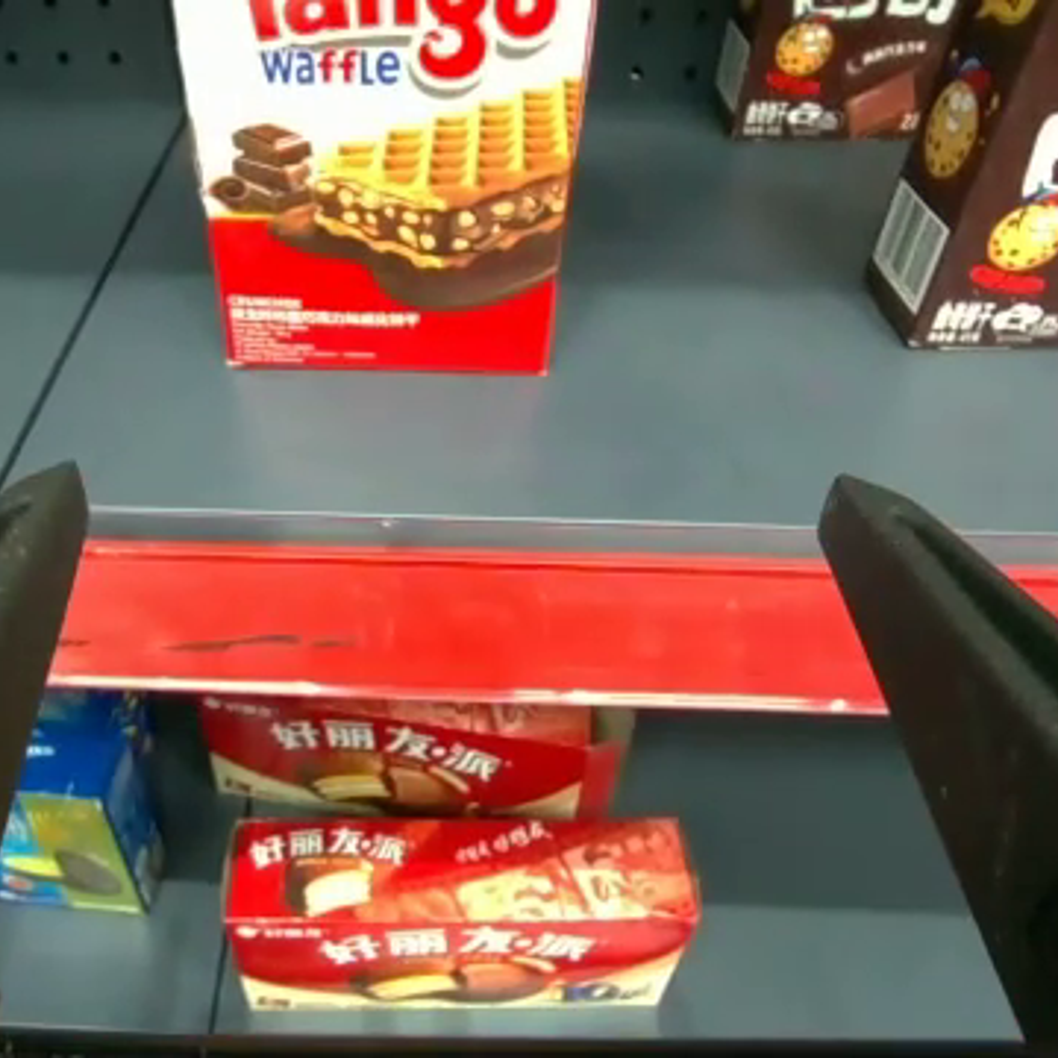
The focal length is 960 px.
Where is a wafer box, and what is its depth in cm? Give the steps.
Position in the image: (380, 107)
Edges: (201, 186), (568, 186)
Apparent size = 568 − 201 = 367 px
Actual size ≈ 10.0 cm
Distance = focal length × actual size ÷ apparent size = 960 × 10.0 ÷ 367 = 26.2 cm
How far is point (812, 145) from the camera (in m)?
0.426
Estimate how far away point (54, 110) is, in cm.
44.7
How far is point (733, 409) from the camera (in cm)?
28.8
